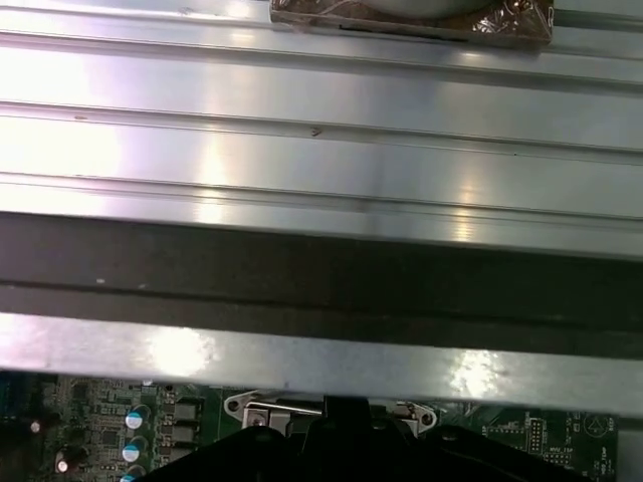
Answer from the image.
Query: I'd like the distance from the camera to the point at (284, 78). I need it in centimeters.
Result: 22.6cm
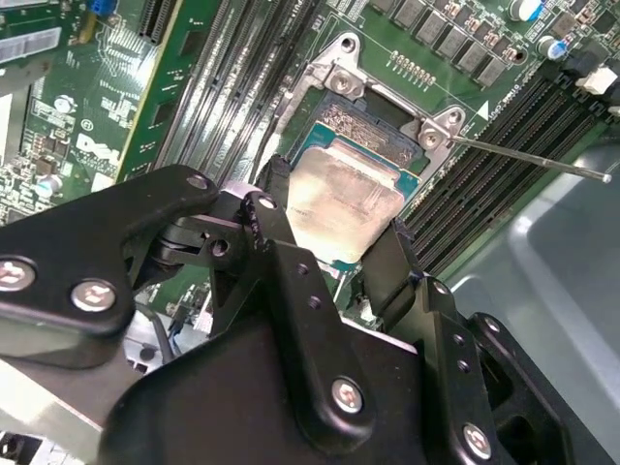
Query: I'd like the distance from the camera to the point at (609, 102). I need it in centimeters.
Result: 14.9cm
